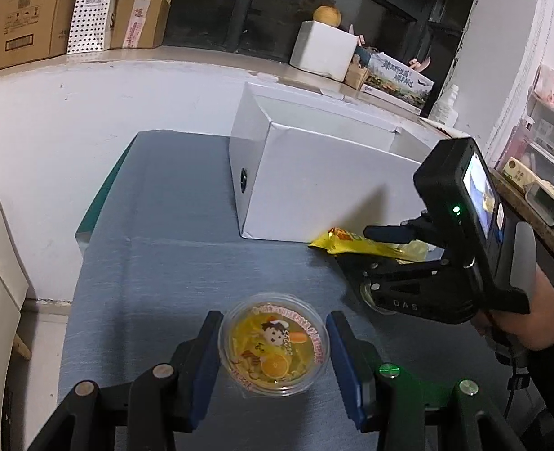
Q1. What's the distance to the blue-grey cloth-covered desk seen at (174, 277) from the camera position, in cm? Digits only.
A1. 21.3

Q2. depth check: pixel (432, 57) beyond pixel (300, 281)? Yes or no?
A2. yes

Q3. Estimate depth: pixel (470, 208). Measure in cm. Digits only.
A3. 12.8

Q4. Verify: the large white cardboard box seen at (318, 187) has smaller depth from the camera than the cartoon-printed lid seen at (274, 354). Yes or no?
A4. no

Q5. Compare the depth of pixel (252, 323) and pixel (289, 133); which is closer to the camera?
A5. pixel (252, 323)

